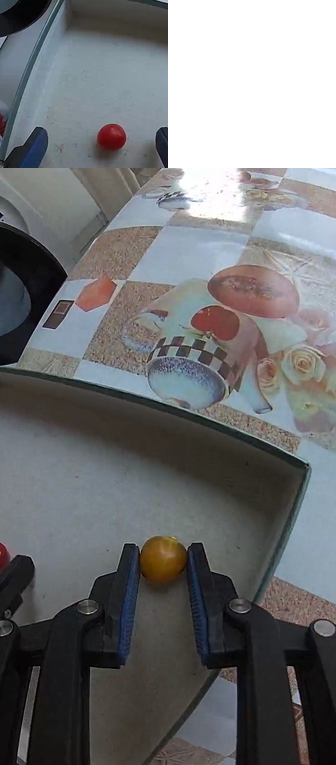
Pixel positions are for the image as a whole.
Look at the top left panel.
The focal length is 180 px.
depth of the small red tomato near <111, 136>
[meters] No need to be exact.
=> about 0.12 m
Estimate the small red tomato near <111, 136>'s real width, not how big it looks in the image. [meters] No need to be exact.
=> about 0.02 m
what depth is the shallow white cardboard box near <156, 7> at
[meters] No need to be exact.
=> about 0.14 m
